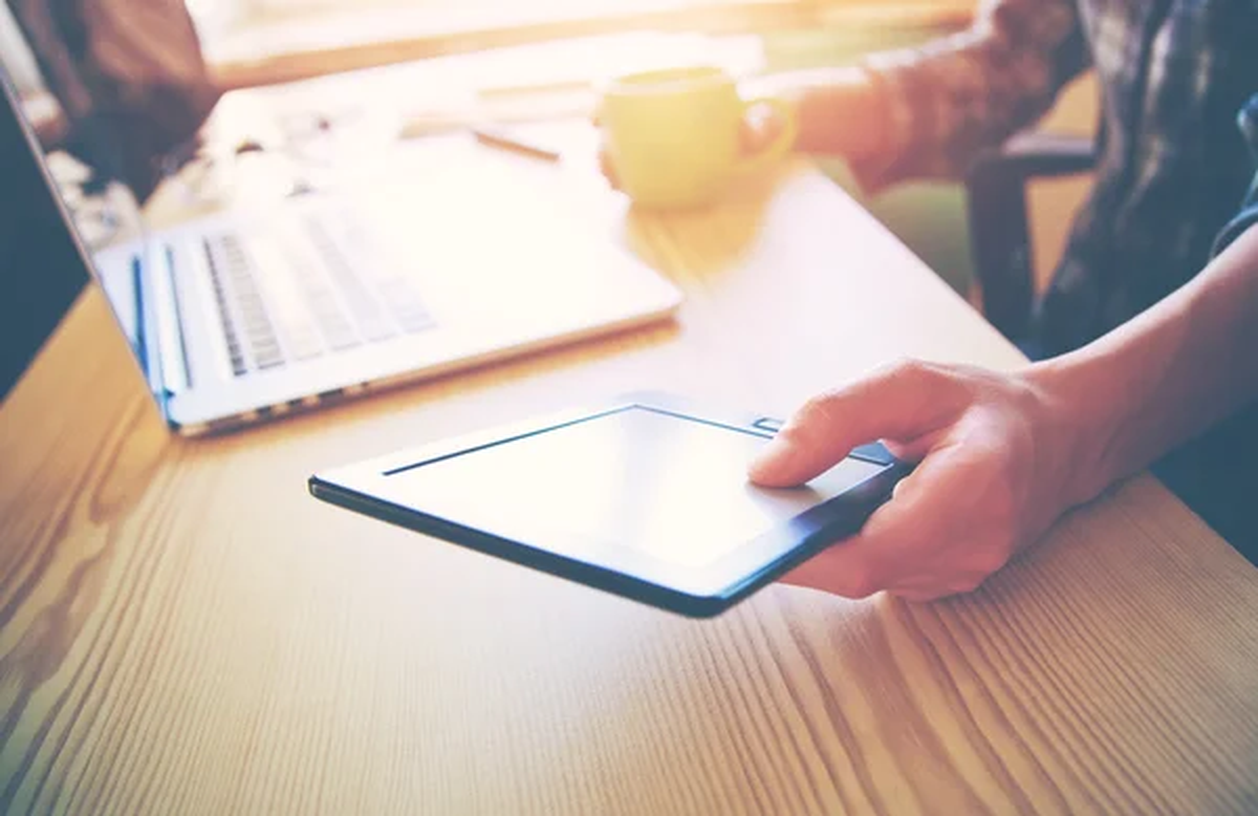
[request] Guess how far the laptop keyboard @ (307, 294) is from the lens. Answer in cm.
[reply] 59.1 cm
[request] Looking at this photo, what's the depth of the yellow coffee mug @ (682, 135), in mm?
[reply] 661 mm
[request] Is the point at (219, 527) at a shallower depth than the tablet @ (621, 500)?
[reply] no
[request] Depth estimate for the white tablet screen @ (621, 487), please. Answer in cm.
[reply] 38.7 cm
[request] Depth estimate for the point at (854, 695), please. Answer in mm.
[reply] 362 mm
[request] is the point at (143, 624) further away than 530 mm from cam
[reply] no
